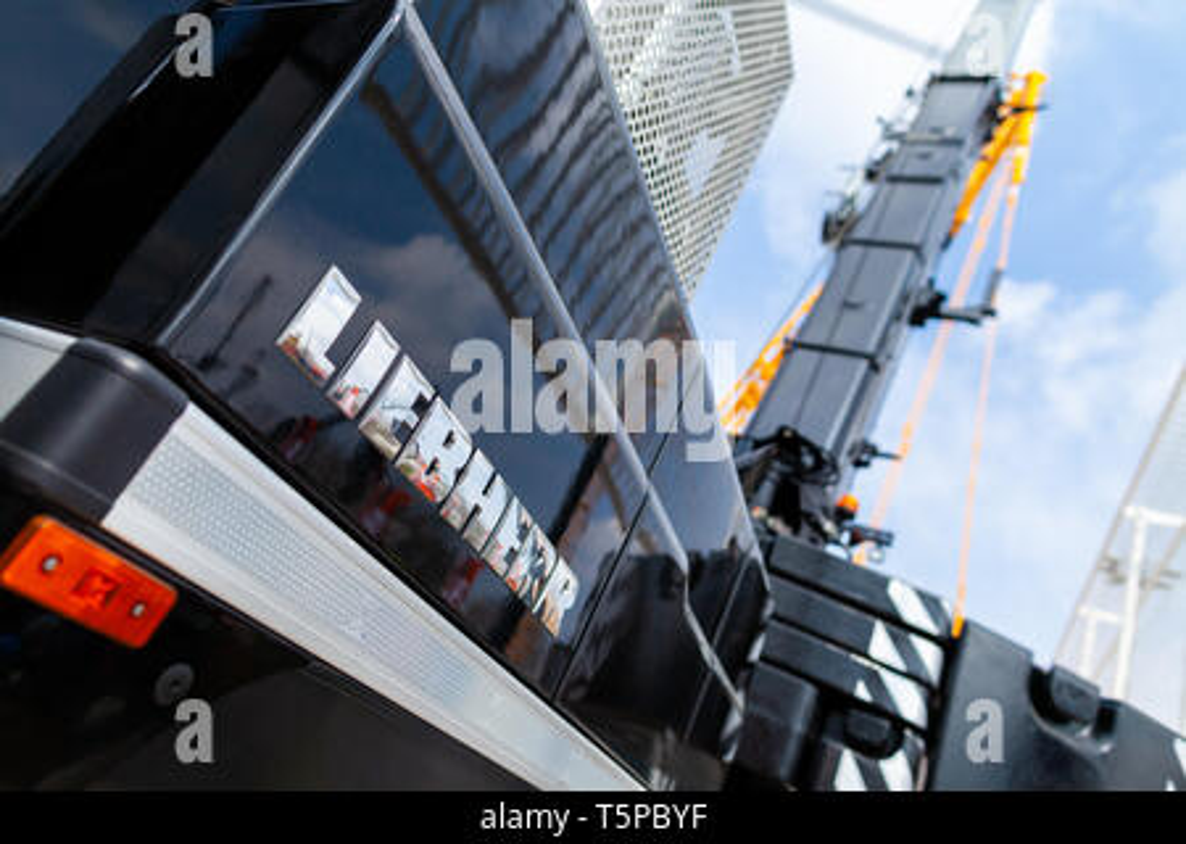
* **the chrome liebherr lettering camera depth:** 1.3 m
